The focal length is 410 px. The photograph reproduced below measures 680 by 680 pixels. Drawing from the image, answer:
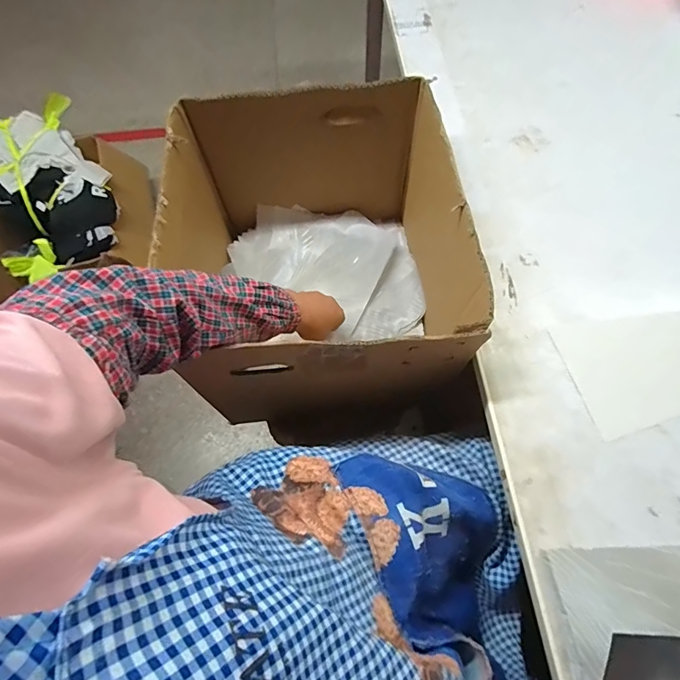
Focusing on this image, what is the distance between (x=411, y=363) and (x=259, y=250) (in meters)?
0.413

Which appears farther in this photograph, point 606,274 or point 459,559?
point 606,274

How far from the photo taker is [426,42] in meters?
0.738

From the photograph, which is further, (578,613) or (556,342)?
(556,342)

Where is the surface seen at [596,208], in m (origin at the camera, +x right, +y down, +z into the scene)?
(0.366, -0.188, 0.592)

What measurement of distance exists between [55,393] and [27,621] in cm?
10.0

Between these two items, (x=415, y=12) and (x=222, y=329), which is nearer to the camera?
(x=222, y=329)

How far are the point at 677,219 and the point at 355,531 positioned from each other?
24.42 inches

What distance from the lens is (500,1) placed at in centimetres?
77.4

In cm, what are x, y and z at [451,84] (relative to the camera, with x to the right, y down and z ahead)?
(18.5, -42.6, 69.2)

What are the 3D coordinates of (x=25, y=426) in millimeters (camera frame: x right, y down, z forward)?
(-133, 37, 176)

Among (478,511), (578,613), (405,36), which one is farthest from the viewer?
(405,36)

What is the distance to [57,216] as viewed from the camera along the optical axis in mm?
1176

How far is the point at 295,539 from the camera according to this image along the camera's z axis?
1.187 feet

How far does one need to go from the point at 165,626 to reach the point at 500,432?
37.2cm

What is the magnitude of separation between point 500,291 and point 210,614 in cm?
46.2

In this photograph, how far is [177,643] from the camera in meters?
0.174

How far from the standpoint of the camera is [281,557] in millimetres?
313

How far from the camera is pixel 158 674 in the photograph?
16.0 cm

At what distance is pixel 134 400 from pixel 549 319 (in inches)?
43.42

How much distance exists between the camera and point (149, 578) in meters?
0.185

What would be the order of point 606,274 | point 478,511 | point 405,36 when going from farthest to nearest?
point 405,36 > point 606,274 > point 478,511

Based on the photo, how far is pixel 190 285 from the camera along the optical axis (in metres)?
0.375
